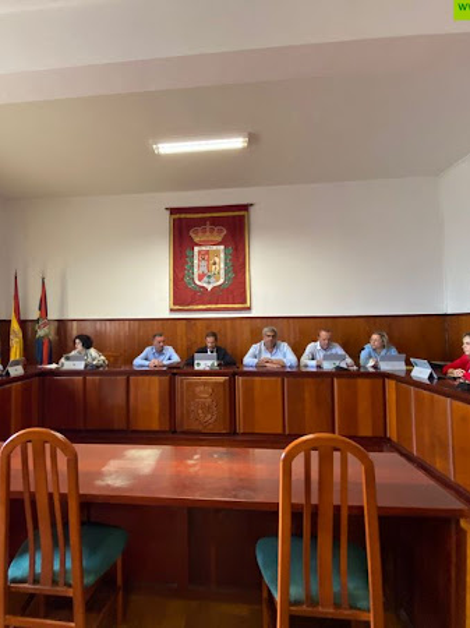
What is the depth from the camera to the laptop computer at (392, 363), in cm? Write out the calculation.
Edges: (377, 361), (406, 363)
Real size across the view ≈ 29.5 cm
Size in pixels = √((406 − 377)² + (363 − 361)²) = 29 px
Focal length ≈ 380 px
Depth = focal length × real size / size in pixels = 380 × 29.5 / 29 = 386.6 cm
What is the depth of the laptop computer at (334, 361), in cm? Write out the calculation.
Edges: (322, 363), (347, 363)
Real size across the view ≈ 27.2 cm
Size in pixels = 347 − 322 = 25 px
Depth = focal length × real size / size in pixels = 380 × 27.2 / 25 = 413.4 cm
